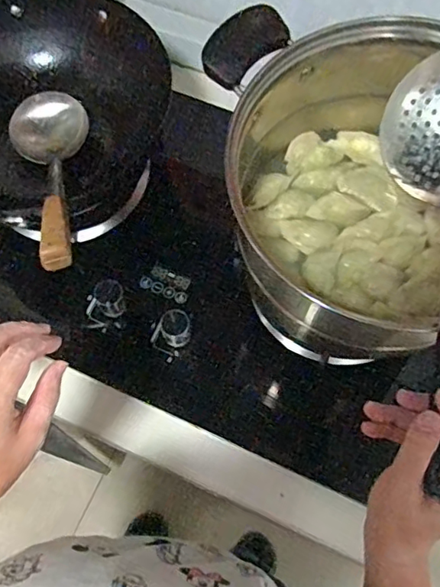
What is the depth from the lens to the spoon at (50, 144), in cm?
57.2
